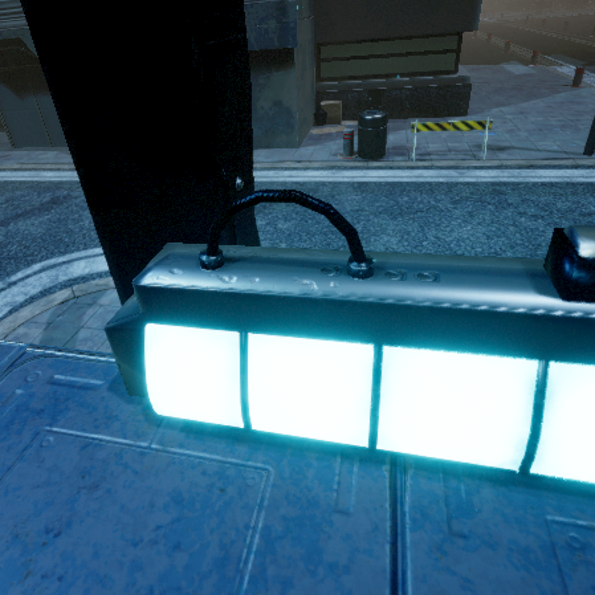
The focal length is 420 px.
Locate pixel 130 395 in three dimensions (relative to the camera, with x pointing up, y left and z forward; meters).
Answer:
(-0.26, 0.46, 1.14)

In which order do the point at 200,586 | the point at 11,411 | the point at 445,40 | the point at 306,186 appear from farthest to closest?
the point at 445,40, the point at 306,186, the point at 11,411, the point at 200,586

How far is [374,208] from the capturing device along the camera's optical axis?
697 cm

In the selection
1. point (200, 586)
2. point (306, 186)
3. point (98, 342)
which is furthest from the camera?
point (306, 186)

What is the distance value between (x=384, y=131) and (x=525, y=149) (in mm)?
2902

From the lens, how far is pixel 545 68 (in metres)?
16.8

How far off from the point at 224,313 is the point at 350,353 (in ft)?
0.91

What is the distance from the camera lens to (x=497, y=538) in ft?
2.88

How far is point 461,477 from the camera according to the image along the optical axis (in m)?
0.98

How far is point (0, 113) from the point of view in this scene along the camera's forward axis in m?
11.3

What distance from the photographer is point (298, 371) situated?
921 mm

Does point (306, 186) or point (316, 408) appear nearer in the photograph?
point (316, 408)

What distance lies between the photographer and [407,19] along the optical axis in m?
10.3

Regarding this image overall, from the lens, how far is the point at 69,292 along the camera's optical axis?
17.4 ft

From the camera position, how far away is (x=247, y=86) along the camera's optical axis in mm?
1727

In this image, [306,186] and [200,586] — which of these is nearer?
[200,586]

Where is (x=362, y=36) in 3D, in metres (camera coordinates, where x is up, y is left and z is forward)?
(6.78, -1.65, 10.68)

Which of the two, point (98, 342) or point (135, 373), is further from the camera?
point (98, 342)

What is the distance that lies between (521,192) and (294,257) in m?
7.39

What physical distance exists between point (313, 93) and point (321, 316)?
39.4ft

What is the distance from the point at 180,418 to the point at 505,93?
15.7 m

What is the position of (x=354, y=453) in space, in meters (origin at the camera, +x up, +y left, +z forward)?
(-0.36, -0.13, 1.03)

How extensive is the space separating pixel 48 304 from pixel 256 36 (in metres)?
6.85
